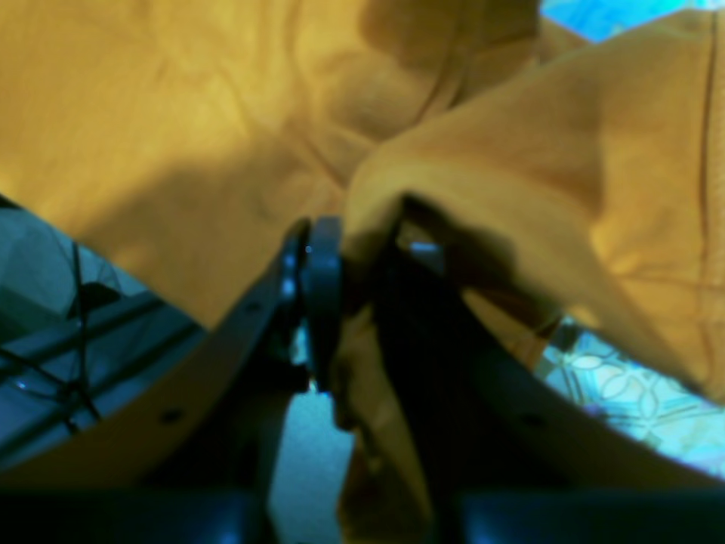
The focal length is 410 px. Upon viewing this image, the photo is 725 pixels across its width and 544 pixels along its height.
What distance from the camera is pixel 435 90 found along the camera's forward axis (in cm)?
14.7

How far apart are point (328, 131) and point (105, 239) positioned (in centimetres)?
9.8

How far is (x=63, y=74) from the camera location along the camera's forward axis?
0.501ft

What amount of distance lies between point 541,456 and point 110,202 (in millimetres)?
168

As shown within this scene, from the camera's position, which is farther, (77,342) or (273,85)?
(77,342)

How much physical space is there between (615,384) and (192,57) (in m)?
0.20

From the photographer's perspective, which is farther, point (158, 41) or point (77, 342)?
point (77, 342)

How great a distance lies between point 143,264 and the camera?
161 millimetres

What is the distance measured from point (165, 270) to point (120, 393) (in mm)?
87

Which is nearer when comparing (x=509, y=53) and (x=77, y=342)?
(x=509, y=53)

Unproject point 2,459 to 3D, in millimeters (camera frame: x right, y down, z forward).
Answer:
(-141, 74, 155)

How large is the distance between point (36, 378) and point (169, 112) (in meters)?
0.14

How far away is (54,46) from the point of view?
151 mm

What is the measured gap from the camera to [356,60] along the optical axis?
5.62 inches

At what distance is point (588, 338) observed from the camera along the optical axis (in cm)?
16.0

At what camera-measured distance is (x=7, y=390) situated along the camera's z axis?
0.17 meters

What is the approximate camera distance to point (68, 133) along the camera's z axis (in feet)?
0.51

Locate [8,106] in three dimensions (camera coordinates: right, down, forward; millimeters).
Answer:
(-138, -64, 154)

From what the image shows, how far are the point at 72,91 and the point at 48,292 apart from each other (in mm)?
1005

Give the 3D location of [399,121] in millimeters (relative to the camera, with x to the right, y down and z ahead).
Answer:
(13, -54, 148)

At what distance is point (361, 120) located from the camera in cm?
14.8
